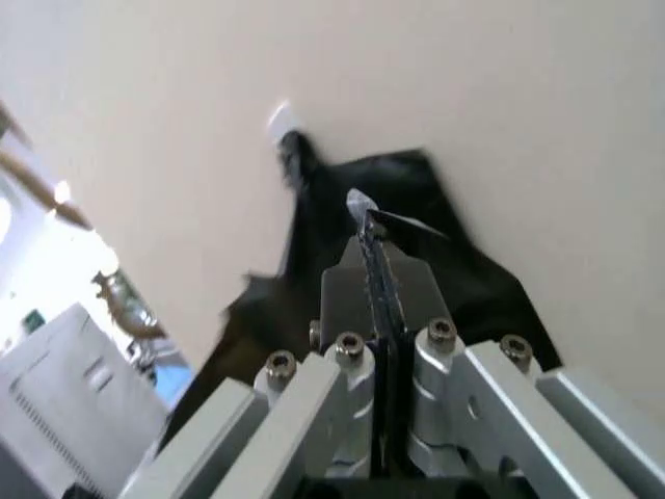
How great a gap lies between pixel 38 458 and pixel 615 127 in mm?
1672

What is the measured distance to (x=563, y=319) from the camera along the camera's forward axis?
0.447 meters

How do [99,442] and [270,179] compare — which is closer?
[270,179]

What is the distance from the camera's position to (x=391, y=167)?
43.8 cm

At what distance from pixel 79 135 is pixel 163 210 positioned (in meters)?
0.215

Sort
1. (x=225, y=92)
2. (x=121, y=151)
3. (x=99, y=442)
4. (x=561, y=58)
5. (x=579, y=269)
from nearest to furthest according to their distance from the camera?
(x=561, y=58) → (x=579, y=269) → (x=225, y=92) → (x=121, y=151) → (x=99, y=442)

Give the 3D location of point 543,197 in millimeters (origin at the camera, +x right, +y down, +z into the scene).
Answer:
(257, -50, 401)

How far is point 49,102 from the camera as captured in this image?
0.679m

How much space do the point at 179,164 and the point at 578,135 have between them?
595 mm

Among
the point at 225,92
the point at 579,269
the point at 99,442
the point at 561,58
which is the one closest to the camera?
the point at 561,58

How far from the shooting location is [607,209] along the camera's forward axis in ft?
1.249

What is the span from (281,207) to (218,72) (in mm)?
179

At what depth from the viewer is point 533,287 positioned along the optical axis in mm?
446

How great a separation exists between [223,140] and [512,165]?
42.2 cm

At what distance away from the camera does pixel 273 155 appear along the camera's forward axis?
0.522m

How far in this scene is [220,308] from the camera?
717 mm

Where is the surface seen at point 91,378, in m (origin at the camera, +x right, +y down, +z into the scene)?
(-0.871, 0.347, 1.218)

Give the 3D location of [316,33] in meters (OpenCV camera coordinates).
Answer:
(-0.017, -0.209, 0.427)

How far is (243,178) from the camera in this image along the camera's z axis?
0.562m

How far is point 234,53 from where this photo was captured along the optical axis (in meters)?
0.481

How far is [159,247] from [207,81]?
32.8cm

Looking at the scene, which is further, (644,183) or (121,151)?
(121,151)

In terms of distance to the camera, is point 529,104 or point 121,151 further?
point 121,151
